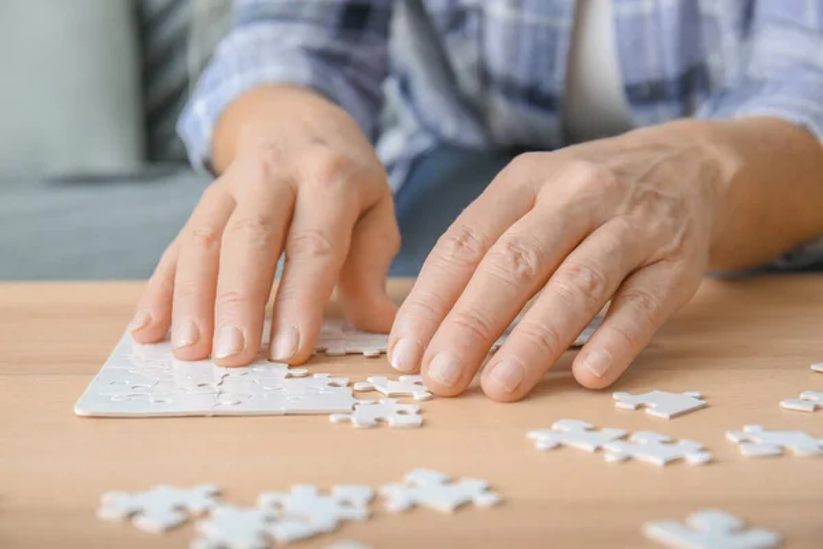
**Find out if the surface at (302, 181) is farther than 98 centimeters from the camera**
No.

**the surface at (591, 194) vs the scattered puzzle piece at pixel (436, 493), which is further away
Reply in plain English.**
Given the surface at (591, 194) and the scattered puzzle piece at pixel (436, 493), the farther one from the lens is the surface at (591, 194).

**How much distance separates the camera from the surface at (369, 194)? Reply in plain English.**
From the viewpoint of this photo, the surface at (369, 194) is 64.2 centimeters away.

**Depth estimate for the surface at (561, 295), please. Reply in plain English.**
Relative to the camera, the surface at (561, 295) sits at a depth of 56.6 centimeters.

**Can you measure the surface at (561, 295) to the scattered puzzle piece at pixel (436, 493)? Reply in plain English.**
The segment joining the surface at (561, 295) and the scattered puzzle piece at pixel (436, 493) has a length of 13.6 centimeters.

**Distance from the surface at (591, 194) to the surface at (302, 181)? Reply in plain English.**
The estimated distance from the surface at (591, 194) to the surface at (302, 181) is 12.6 centimeters.

